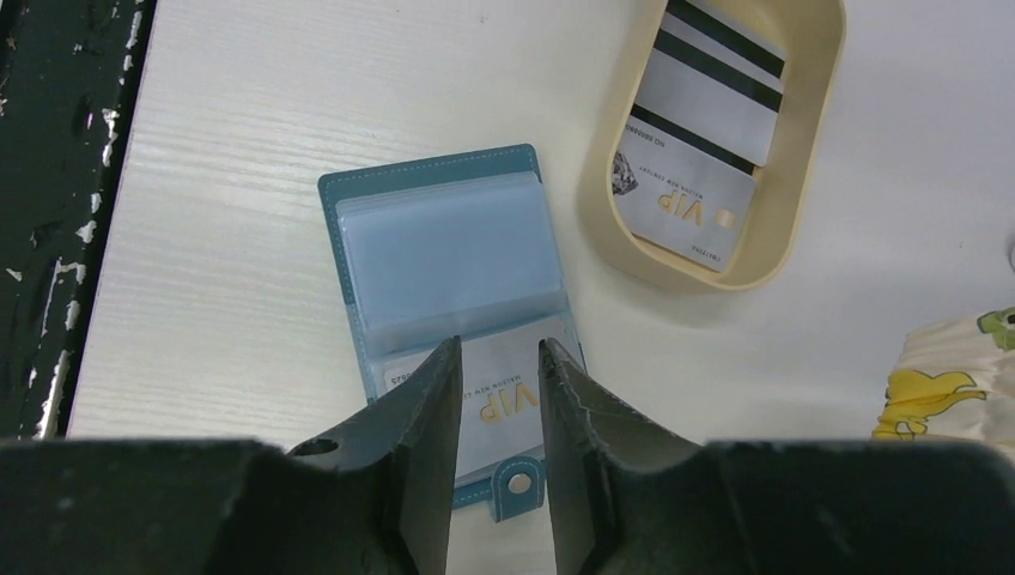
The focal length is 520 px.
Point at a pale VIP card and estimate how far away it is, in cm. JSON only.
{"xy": [502, 424], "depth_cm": 23.2}
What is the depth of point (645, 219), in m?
0.265
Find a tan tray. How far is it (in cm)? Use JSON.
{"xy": [801, 24], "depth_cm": 28.7}
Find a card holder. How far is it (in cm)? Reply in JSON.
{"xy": [438, 222], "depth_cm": 23.4}
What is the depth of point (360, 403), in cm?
22.9
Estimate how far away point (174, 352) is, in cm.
21.2
